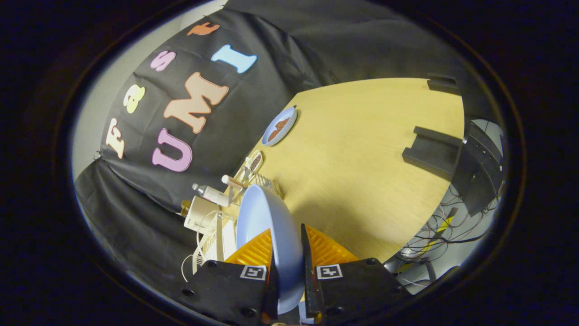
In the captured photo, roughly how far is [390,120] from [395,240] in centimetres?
23.0

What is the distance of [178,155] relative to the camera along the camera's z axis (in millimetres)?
780

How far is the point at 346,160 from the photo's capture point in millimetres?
264

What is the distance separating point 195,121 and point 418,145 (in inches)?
39.67

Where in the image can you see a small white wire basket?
(262, 180)

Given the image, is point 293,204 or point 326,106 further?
point 326,106

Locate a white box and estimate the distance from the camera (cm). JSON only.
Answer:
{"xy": [199, 213], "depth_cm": 54.1}

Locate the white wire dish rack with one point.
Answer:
(212,240)

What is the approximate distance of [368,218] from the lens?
168 millimetres

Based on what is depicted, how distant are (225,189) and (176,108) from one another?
0.742 metres

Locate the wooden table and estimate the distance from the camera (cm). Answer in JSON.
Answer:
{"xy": [362, 172], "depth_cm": 22.2}

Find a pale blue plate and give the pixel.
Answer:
(264, 222)

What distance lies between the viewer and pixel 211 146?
838 millimetres

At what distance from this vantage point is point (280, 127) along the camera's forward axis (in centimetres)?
58.0

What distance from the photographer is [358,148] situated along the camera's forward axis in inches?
9.99

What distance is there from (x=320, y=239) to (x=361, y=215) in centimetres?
10.2

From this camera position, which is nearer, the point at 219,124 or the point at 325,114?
the point at 325,114

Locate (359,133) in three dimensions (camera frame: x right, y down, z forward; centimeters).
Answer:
(13.5, -8.1, 26.9)

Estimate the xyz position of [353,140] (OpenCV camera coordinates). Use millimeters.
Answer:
(121, -65, 274)

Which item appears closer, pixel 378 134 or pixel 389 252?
pixel 389 252

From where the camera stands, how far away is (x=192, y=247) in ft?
2.530

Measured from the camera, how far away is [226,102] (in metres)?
0.742

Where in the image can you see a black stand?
[429, 149]
